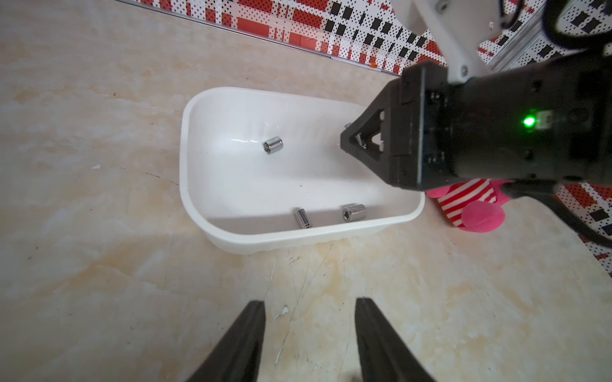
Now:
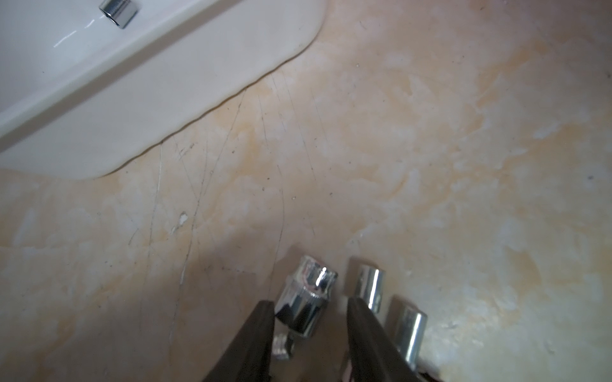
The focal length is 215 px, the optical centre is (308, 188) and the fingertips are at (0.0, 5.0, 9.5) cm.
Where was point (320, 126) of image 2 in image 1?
[375, 282]
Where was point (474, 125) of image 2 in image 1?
[445, 317]
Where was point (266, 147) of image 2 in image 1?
[344, 281]
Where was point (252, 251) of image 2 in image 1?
[328, 353]
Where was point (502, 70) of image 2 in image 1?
[456, 292]
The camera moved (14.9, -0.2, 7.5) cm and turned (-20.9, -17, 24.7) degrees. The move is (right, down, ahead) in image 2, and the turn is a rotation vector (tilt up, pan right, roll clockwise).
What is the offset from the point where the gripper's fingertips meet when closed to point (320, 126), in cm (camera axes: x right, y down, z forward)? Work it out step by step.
Same point in image 1: (375, 282)
Lens distortion: small
Corrected for the turn = (375, 282) rotated by (20.9, 17, -24.7) degrees = (467, 154)
Parallax in x = 467 - 320 = 147 px
Pixels from centre = 467 - 308 = 159 px
Depth = (focal length × move right - pixels from centre × move ahead) / parallax = (215 × 14.9 - 159 × 7.5) / 147 = (3203.5 - 1192.5) / 147 = 2011 / 147 = 13.7 cm
Right of the camera ≈ 0.8 cm
Down from the camera ≈ -3.7 cm
From the fingertips = (right, down, depth) - fingertips = (0.8, -3.7, 13.7) - (0.0, 5.0, 9.5) = (0.8, -8.7, 4.2) cm
Between the fingers? no
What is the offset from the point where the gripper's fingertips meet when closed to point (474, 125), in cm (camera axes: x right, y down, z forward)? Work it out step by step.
Same point in image 1: (445, 317)
Lens distortion: small
Corrected for the turn = (445, 317) rotated by (20.9, 17, -24.7) degrees = (572, 158)
Parallax in x = 572 - 474 = 98 px
Pixels from centre = 572 - 308 = 264 px
Depth = (focal length × move right - pixels from centre × move ahead) / parallax = (215 × 14.9 - 264 × 7.5) / 98 = (3203.5 - 1980) / 98 = 1223.5 / 98 = 12.5 cm
Right of the camera ≈ 9.6 cm
Down from the camera ≈ -3.4 cm
From the fingertips = (right, down, depth) - fingertips = (9.6, -3.4, 12.5) - (0.0, 5.0, 9.5) = (9.6, -8.4, 3.0) cm
Between the fingers? no
